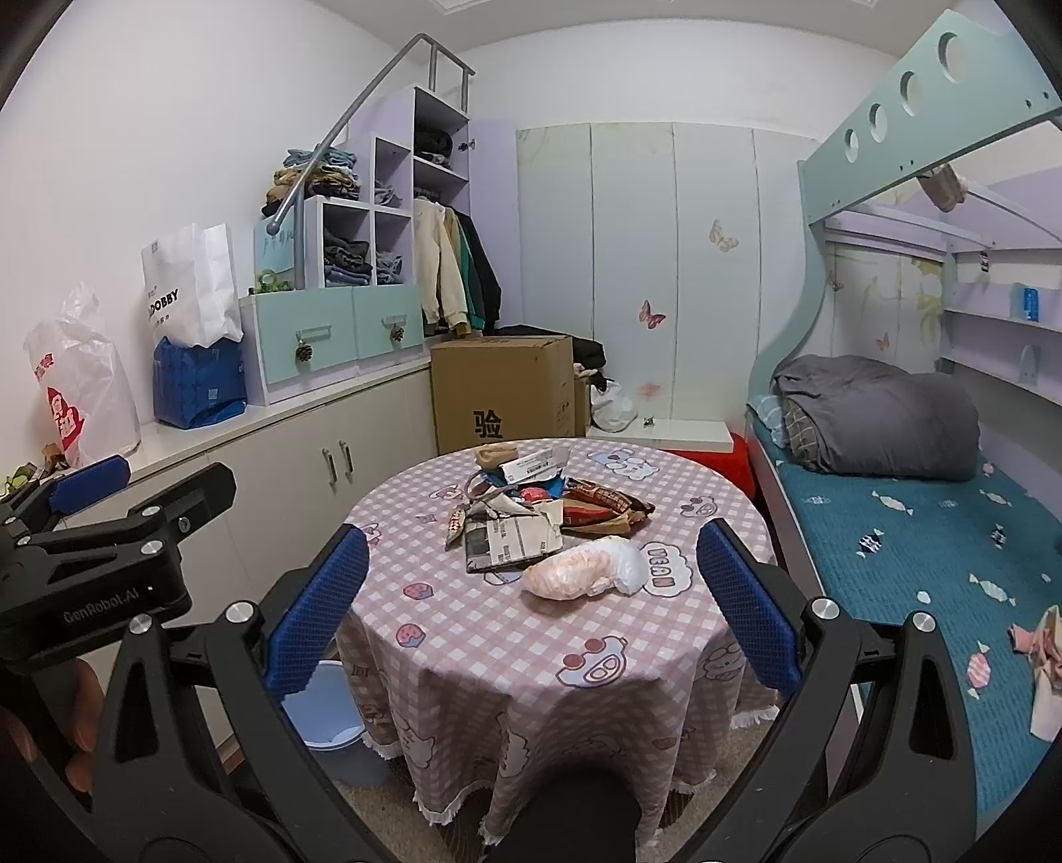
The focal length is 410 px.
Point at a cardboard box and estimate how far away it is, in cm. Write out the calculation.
Position in the image: (492, 388)
Edge pixels: (433, 398), (574, 386)
Size in the image = √((574 − 433)² + (398 − 386)²) = 142 px
Real size ≈ 51.7 cm
Depth = focal length × real size ÷ size in the image = 410 × 51.7 ÷ 142 = 149.3 cm
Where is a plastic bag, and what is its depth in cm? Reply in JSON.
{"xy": [190, 286], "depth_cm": 69.1}
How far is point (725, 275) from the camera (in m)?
1.667
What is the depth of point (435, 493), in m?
0.602
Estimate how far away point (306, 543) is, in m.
0.931
